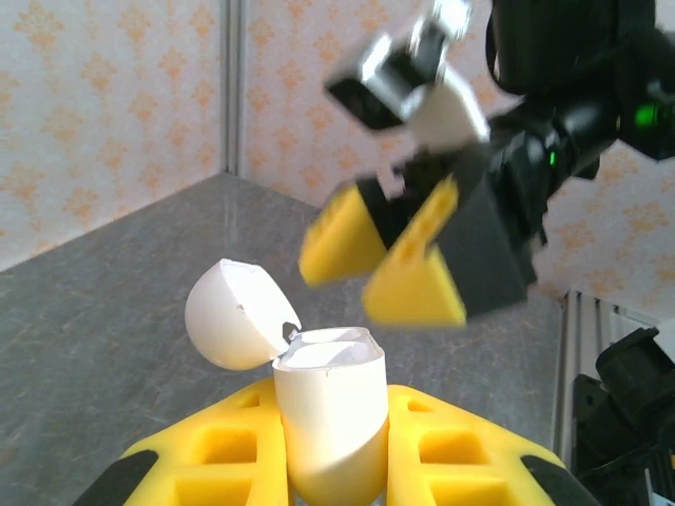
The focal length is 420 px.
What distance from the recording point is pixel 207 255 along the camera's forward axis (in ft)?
2.120

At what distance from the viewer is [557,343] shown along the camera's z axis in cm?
59.8

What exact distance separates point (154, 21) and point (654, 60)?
683 mm

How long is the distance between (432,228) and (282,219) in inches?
24.46

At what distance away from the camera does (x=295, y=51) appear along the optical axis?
2.477 ft

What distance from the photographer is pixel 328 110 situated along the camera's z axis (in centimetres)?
78.0

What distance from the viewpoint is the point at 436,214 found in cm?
16.7

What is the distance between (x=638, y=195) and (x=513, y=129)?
53.5 cm

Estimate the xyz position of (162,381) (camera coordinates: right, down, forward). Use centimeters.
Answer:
(-18.6, 13.9, 45.2)

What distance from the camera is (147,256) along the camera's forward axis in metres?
0.623

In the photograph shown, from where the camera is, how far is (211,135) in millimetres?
862

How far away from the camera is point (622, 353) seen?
402 mm

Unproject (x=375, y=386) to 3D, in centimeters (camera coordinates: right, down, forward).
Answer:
(0.8, 2.3, 7.1)

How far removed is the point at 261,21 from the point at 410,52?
0.692 metres

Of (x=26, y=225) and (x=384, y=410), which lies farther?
(x=26, y=225)

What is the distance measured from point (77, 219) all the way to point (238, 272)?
0.701 metres

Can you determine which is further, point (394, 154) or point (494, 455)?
point (394, 154)

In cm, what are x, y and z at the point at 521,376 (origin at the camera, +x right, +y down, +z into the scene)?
(24.5, 15.9, 53.4)

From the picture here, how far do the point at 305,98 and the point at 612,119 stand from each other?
63.8cm

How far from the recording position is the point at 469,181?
0.539 ft

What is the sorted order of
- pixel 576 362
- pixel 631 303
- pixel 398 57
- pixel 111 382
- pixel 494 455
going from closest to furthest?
pixel 494 455
pixel 398 57
pixel 111 382
pixel 576 362
pixel 631 303

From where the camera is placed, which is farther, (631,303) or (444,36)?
(631,303)

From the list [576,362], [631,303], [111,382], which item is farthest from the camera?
[631,303]
